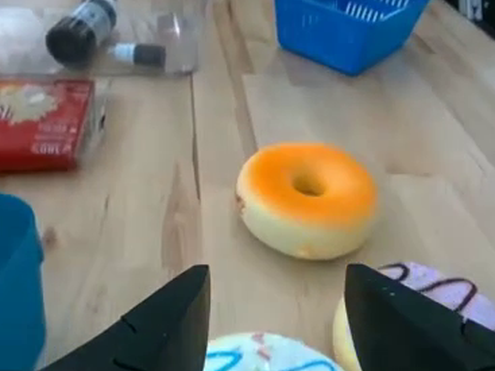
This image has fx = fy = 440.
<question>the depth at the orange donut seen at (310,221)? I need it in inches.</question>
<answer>The orange donut seen at (310,221) sits about 8.9 in away.</answer>
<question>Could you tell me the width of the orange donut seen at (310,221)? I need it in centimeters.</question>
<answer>Roughly 7.8 cm.</answer>
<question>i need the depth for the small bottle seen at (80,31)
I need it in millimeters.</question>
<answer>Roughly 345 mm from the viewpoint.</answer>
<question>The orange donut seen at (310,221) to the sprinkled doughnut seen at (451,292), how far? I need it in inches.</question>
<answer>Just about 2.9 in.</answer>
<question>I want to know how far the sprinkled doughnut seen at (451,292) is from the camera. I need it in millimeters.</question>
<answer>Around 200 mm.</answer>
